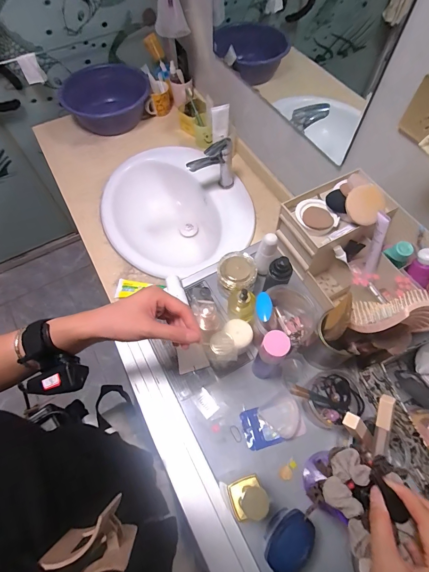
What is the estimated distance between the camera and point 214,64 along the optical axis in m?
1.027

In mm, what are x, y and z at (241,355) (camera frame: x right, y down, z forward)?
(47, 124, 549)

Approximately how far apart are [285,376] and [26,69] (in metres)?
1.322

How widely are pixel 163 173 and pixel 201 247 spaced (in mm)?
285

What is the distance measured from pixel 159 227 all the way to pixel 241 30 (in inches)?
38.55

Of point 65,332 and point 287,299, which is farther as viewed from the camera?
point 287,299

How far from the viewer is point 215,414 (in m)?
0.512

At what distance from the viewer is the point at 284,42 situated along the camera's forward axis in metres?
1.401

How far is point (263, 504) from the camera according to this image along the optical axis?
29.7 cm

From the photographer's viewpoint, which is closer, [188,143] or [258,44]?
[188,143]

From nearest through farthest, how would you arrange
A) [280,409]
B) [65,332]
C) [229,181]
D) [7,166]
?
1. [65,332]
2. [280,409]
3. [229,181]
4. [7,166]

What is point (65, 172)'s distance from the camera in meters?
1.147

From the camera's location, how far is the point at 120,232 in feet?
3.614

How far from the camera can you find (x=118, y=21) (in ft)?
3.573

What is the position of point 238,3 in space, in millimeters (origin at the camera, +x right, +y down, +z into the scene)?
(97, -1133, 1235)

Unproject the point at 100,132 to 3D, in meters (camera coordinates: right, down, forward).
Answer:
(-0.424, -0.573, 1.149)

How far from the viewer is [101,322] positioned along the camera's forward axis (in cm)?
35.9

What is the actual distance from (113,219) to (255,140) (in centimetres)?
55.4

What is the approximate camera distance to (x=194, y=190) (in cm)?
106.4

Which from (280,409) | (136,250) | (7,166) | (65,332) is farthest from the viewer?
(7,166)

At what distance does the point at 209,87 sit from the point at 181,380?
1.031 metres

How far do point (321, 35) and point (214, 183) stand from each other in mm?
1218

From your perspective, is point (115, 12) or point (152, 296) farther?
point (115, 12)
